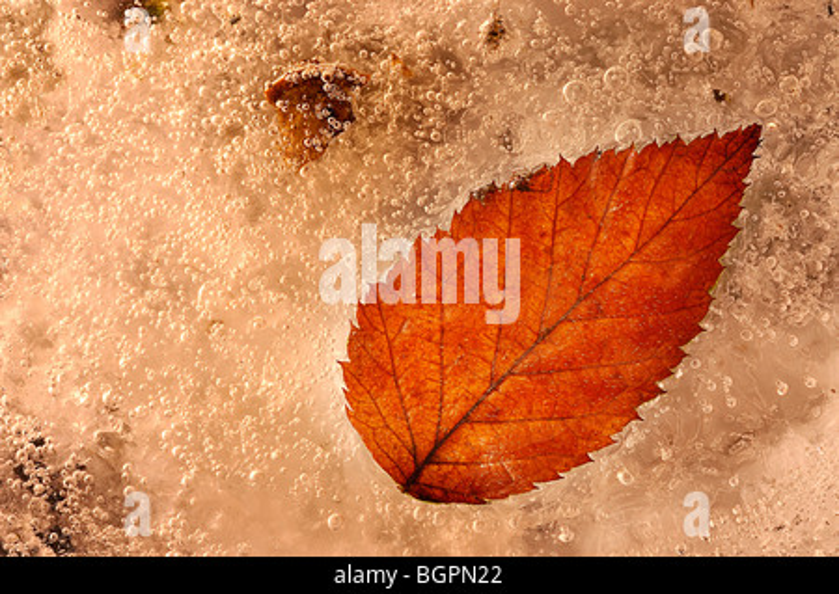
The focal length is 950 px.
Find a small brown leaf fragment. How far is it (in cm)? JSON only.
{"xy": [312, 108], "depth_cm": 10.0}
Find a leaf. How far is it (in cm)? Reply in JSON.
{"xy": [562, 330], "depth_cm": 9.2}
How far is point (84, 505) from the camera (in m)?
0.104
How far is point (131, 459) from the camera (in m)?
0.103
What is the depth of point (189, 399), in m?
0.102
